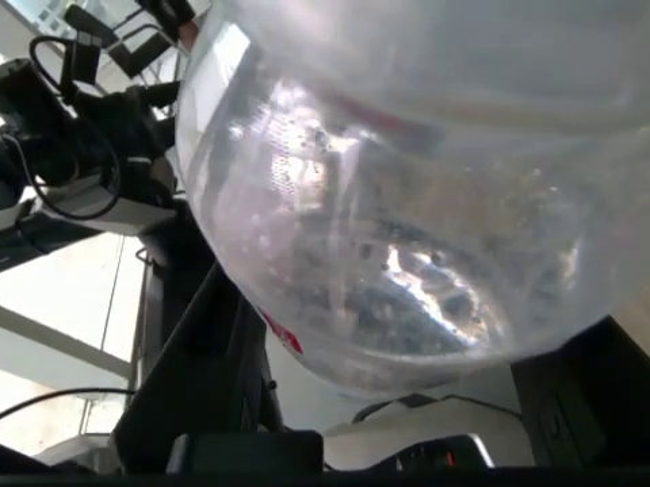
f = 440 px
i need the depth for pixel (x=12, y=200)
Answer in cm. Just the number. 45.8
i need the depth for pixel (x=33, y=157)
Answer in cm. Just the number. 43.4
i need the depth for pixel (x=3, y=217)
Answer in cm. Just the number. 47.4
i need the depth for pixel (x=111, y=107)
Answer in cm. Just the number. 44.3
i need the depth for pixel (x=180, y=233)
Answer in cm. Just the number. 50.9
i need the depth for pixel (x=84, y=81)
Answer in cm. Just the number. 44.0
